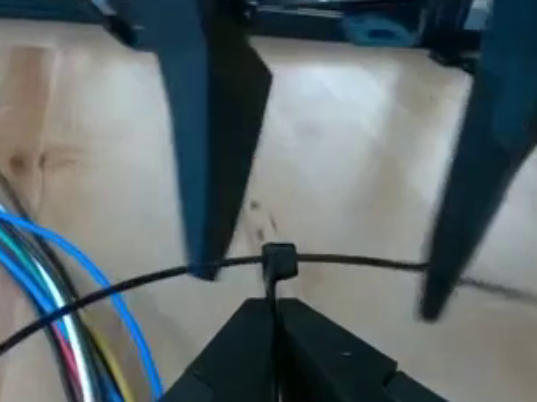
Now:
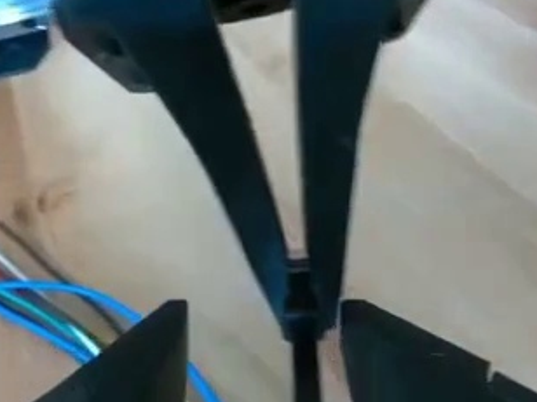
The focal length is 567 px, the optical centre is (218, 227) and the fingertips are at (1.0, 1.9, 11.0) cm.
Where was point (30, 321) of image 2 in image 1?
out of view
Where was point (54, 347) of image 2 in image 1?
[9, 276]
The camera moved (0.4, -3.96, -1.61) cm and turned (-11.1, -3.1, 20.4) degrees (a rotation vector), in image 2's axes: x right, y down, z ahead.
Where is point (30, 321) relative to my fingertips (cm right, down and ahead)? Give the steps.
Same point in image 1: out of view, so can't triangulate
Depth: about 21.4 cm
Right of the camera = (x - centre x) * depth / focal length = (30 - 218) * 21.4 / 567 = -7.1 cm
Down from the camera = (y - centre y) * depth / focal length = (321 - 227) * 21.4 / 567 = 3.5 cm
Offset = (right, down, depth) - fingertips = (-7.1, 3.5, 21.4) - (1.0, 1.9, 11.0) = (-8.1, 1.6, 10.4) cm
Between the fingers? no
